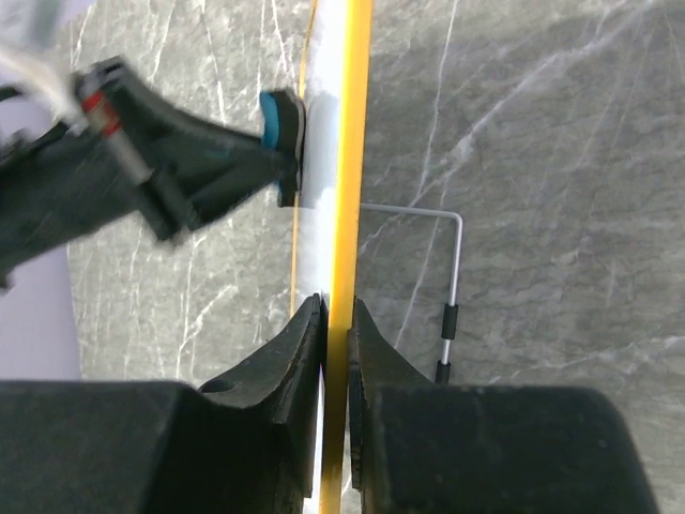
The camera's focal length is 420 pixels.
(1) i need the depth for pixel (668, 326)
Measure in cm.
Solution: 24.4 centimetres
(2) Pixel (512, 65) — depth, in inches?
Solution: 11.0 inches
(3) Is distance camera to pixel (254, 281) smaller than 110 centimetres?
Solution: yes
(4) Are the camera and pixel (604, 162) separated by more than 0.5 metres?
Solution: no
